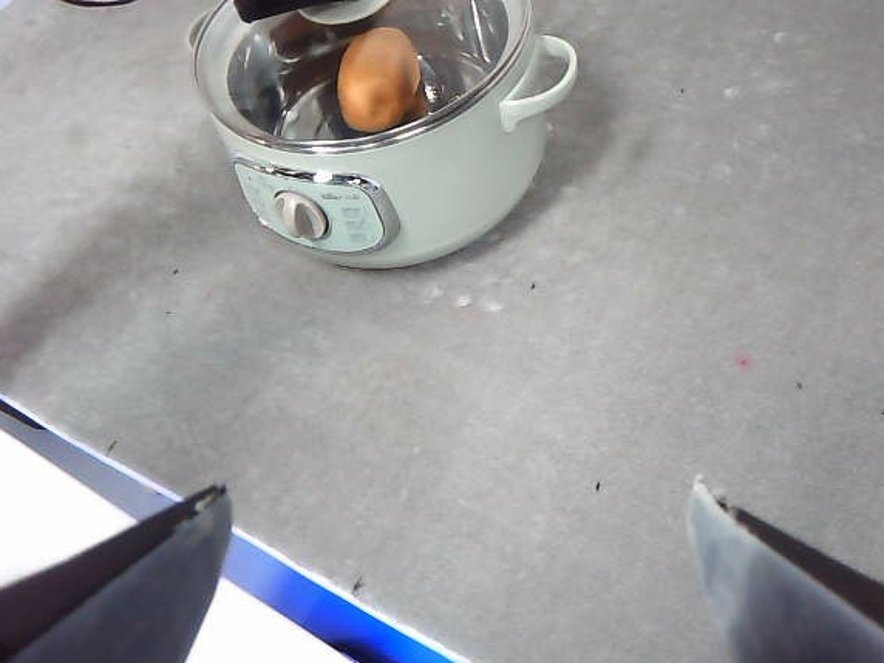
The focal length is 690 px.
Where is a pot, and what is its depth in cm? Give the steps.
Pixel: (391, 176)
Edges: (220, 134), (546, 134)
Size in pixels = 546 - 220 = 326 px
True size: about 22.9 cm
Depth = focal length * true size / size in pixels = 690 * 22.9 / 326 = 48.5 cm
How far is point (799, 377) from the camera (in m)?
0.456
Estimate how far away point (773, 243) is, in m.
0.511
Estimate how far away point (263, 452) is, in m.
0.486
